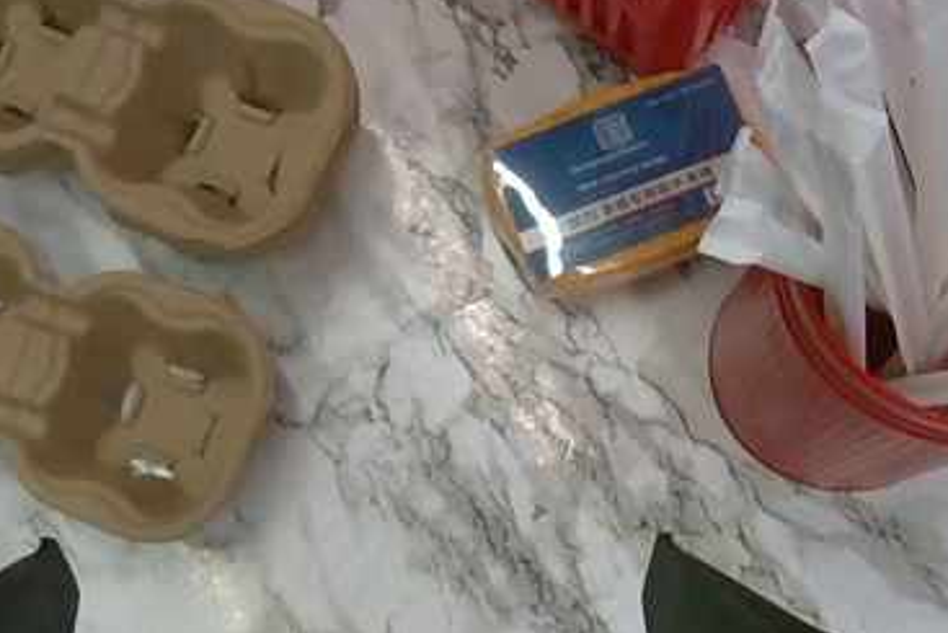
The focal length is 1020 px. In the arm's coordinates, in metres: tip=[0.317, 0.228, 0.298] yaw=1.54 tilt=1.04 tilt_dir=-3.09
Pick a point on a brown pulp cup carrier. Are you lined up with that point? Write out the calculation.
Brown pulp cup carrier: at (122, 386)
Where the gripper would land if lowered vertically: (478, 602)
Gap right in the picture ≈ -0.158 m
Gap up in the picture ≈ 0.099 m
Picture right, in the arm's axes = (cos(yaw), sin(yaw)) = (cos(1.54), sin(1.54)) = (0.031, 1.000)
Picture up, in the arm's axes = (-sin(yaw), cos(yaw)) = (-1.000, 0.031)
Move = gap right × picture right + gap up × picture up = -0.158 × (0.031, 1.000) + 0.099 × (-1.000, 0.031) = (-0.104, -0.155) m
Target = tip + move = (0.317, 0.228) + (-0.104, -0.155) = (0.213, 0.073) m
Distance to move = √((-0.104)² + (-0.155)²) = 0.187 m
Lined up (within 0.02 m)? 0.187 ≥ 0.02, so no
